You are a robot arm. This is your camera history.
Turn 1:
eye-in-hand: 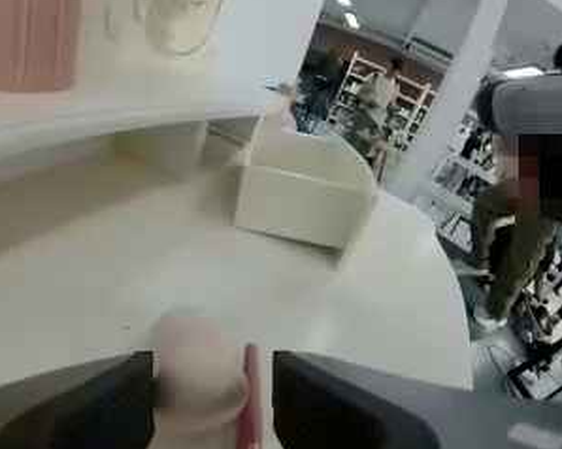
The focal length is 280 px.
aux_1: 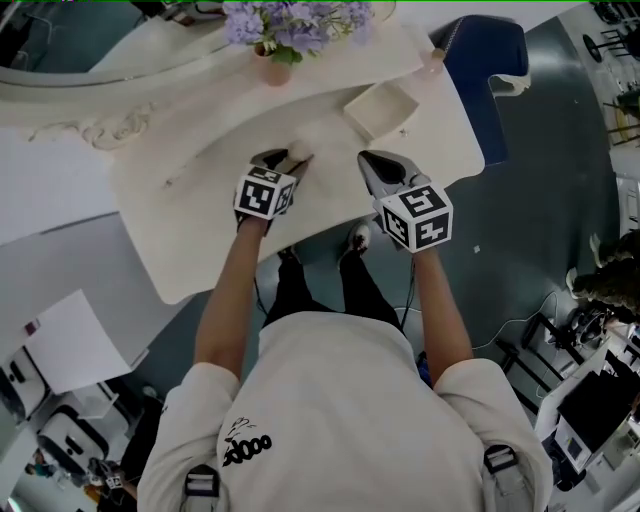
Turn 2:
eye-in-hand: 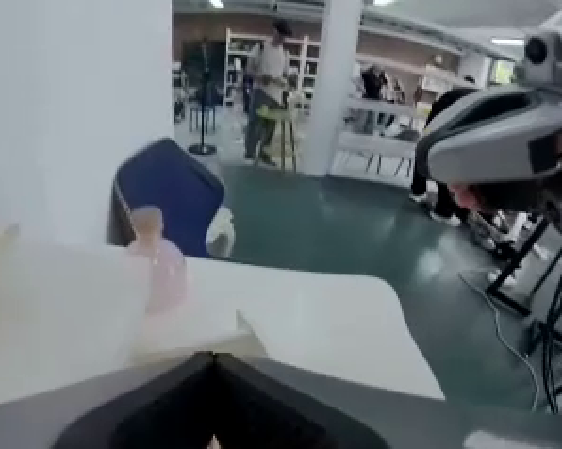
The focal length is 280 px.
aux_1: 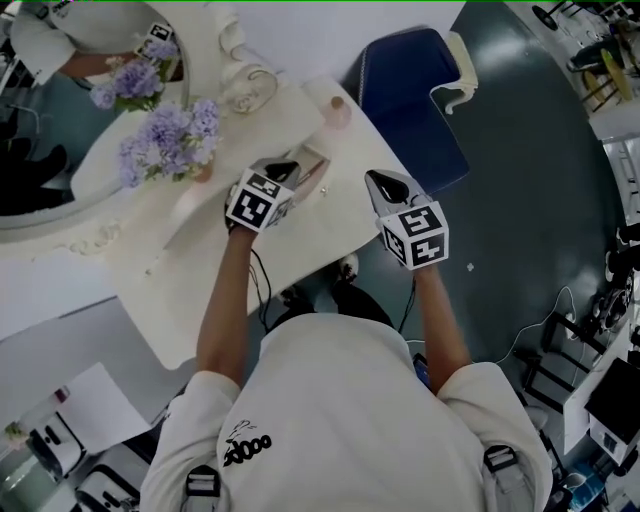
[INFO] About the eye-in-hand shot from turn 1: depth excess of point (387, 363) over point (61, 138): 0.084 metres
